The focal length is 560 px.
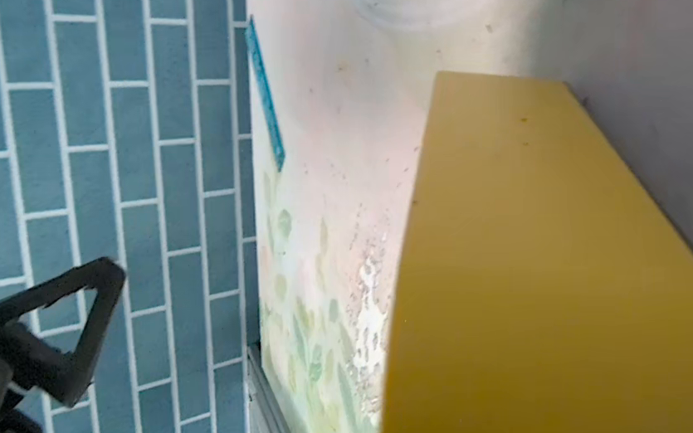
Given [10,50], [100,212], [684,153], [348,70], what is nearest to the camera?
[684,153]

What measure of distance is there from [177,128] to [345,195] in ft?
1.200

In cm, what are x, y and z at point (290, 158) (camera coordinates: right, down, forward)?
(-4.5, -5.1, 53.6)

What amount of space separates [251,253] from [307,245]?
11.49 inches

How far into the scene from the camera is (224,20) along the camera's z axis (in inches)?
26.52

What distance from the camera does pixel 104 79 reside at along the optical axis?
2.173 ft

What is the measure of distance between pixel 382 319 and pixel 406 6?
0.180 meters

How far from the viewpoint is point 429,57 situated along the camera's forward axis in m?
0.267

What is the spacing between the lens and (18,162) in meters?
0.668

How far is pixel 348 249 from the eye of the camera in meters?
0.407

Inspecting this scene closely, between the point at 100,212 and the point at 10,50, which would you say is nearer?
the point at 10,50

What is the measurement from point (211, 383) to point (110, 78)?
39.1 centimetres

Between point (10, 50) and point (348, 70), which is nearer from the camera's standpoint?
point (348, 70)

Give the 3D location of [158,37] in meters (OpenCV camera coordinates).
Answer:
(-0.194, -0.185, 0.662)

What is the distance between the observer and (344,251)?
418 mm

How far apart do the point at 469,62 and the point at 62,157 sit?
1.831ft

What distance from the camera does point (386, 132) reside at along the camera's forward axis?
12.78 inches

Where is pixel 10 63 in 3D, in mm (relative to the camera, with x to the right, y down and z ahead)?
(-314, -145, 633)

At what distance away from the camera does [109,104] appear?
673mm

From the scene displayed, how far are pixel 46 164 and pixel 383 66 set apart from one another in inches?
18.88

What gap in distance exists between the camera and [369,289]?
1.240 feet

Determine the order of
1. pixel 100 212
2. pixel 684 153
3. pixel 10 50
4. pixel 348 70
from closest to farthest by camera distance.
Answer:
pixel 684 153
pixel 348 70
pixel 10 50
pixel 100 212

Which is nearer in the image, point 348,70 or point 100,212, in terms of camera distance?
point 348,70
